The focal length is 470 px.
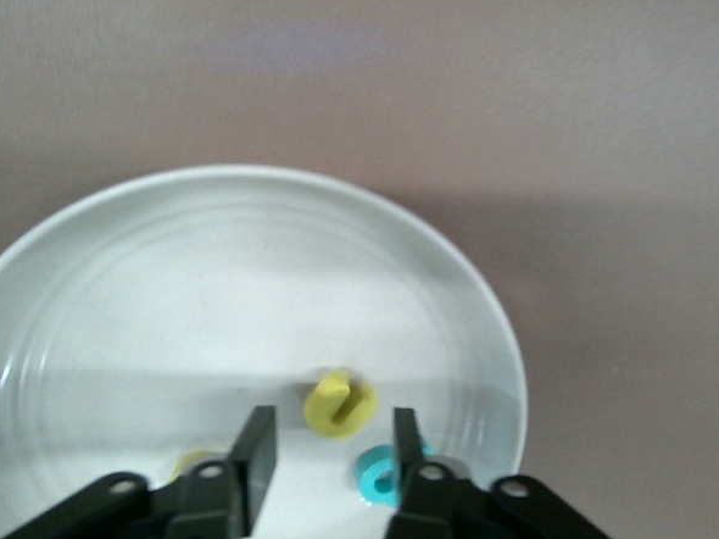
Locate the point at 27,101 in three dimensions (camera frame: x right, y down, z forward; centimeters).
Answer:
(-10.6, -5.3, 15.0)

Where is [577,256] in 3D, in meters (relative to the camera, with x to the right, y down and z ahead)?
(0.087, -0.005, 0.186)

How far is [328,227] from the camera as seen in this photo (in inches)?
6.35

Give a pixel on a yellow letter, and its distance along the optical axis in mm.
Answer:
[339,405], 182 mm

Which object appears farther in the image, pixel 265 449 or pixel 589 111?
pixel 589 111

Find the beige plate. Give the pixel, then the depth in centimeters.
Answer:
(486, 323), 16.9 centimeters

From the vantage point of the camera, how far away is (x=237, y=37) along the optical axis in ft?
0.50

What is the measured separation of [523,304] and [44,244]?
0.17m

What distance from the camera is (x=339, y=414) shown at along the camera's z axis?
18.4cm

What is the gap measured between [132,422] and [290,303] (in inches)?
3.01

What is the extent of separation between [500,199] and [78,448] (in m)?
0.18

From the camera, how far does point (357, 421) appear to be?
0.604 feet

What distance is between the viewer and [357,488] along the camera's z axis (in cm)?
19.9

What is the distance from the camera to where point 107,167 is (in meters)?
0.16

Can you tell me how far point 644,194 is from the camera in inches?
7.15

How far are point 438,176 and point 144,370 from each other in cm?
12.9

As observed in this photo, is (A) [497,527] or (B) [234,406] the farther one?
(B) [234,406]

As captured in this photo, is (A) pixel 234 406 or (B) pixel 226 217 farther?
(A) pixel 234 406

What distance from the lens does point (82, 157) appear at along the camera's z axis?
0.512 ft
